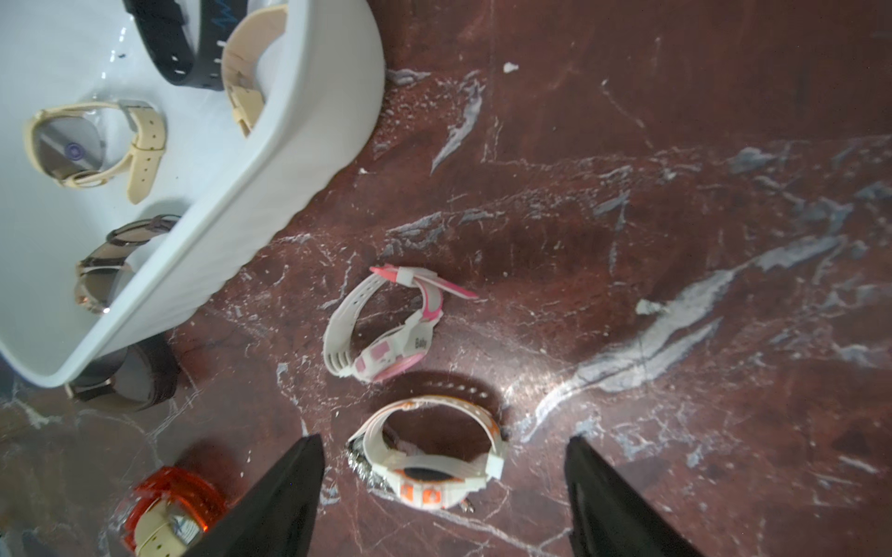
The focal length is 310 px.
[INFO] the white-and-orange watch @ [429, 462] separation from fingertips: 5.8 cm
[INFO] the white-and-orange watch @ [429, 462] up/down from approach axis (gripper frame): 4.9 cm down
